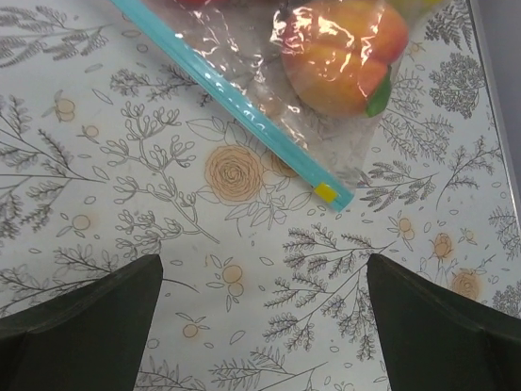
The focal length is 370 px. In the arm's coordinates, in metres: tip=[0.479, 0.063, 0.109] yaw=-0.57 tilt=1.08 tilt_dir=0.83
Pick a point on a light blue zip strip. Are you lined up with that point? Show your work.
Light blue zip strip: at (154, 27)
Spot straight below the gripper: (221, 271)
Offset right in the image ≈ -0.048 m
Offset up in the image ≈ 0.133 m
Image right, in the arm's axes = (cos(yaw), sin(yaw)) = (cos(-0.57), sin(-0.57)) = (0.842, -0.540)
Image up, in the arm's axes = (-sin(yaw), cos(yaw)) = (0.540, 0.842)
Move = offset right × image right + offset up × image up = -0.048 × (0.842, -0.540) + 0.133 × (0.540, 0.842) = (0.031, 0.138) m
New position = tip + move = (0.479, 0.063) + (0.031, 0.138) = (0.510, 0.201) m
Distance to move = √(0.031² + 0.138²) = 0.141 m
Lined up (within 0.02 m)? 0.141 ≥ 0.02, so no
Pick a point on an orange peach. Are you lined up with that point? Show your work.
Orange peach: at (344, 38)
Spot straight below the gripper: (221, 271)
Offset right in the image ≈ 0.054 m
Offset up in the image ≈ 0.127 m
Image right, in the arm's axes = (cos(yaw), sin(yaw)) = (cos(-0.57), sin(-0.57)) = (0.842, -0.540)
Image up, in the arm's axes = (-sin(yaw), cos(yaw)) = (0.540, 0.842)
Move = offset right × image right + offset up × image up = 0.054 × (0.842, -0.540) + 0.127 × (0.540, 0.842) = (0.114, 0.078) m
New position = tip + move = (0.479, 0.063) + (0.114, 0.078) = (0.593, 0.141) m
Distance to move = √(0.114² + 0.078²) = 0.138 m
Lined up (within 0.02 m)? 0.138 ≥ 0.02, so no
